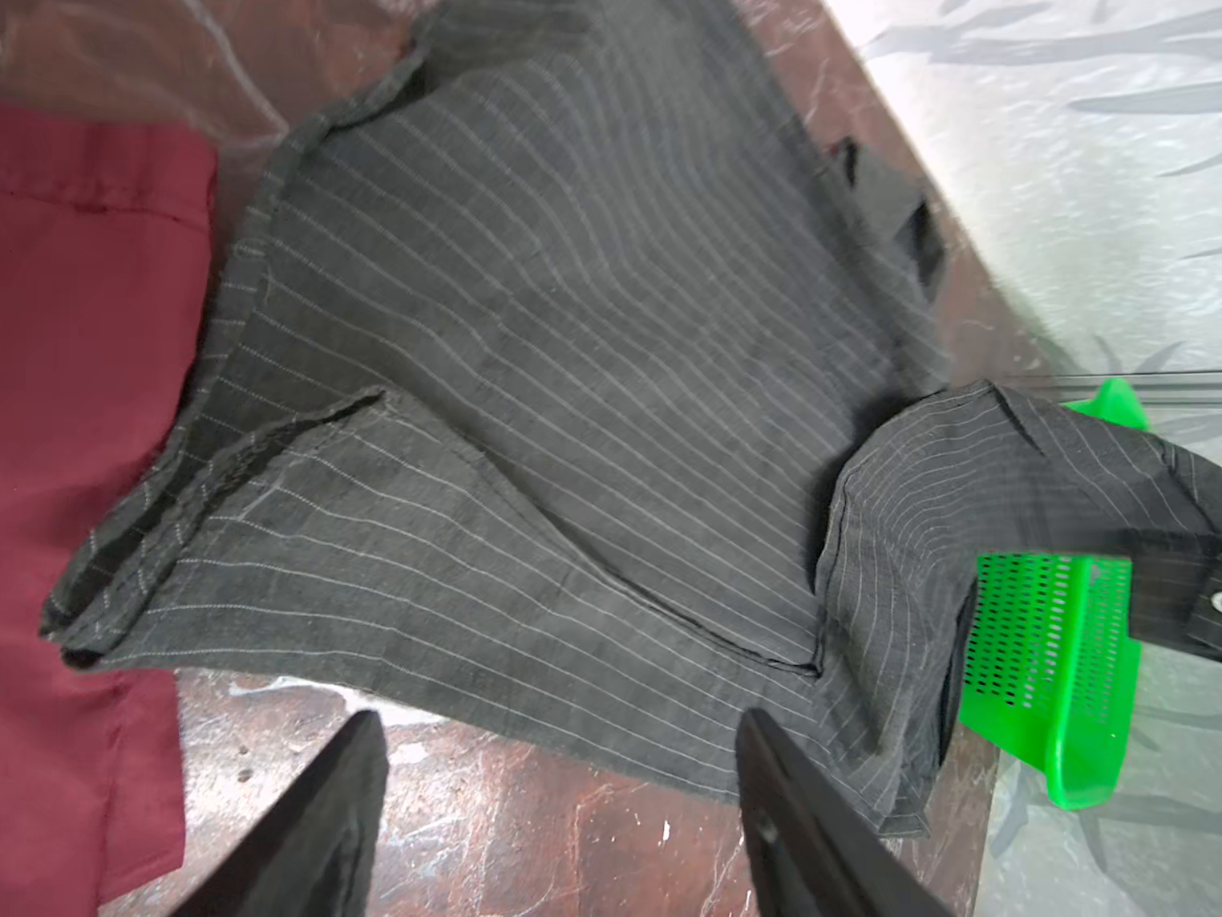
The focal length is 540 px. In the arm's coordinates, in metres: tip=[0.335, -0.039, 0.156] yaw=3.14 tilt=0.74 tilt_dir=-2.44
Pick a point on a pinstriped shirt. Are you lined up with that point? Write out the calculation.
Pinstriped shirt: pixel (578, 477)
Where the gripper would land if lowered vertically: (362, 582)
Gap right in the picture ~ 0.109 m
Gap up in the picture ~ 0.028 m
Picture right, in the arm's axes = (cos(yaw), sin(yaw)) = (cos(3.14), sin(3.14)) = (-1.000, 0.002)
Picture up, in the arm's axes = (-sin(yaw), cos(yaw)) = (-0.002, -1.000)
Move = gap right * picture right + gap up * picture up = 0.109 * (-1.000, 0.002) + 0.028 * (-0.002, -1.000) = (-0.109, -0.028) m
Goal = tip + move = (0.335, -0.039) + (-0.109, -0.028) = (0.226, -0.067) m
Length of the move = sqrt((-0.109)**2 + (-0.028)**2) = 0.113 m
Lined up (within 0.02 m)? 0.113 >= 0.02, so no
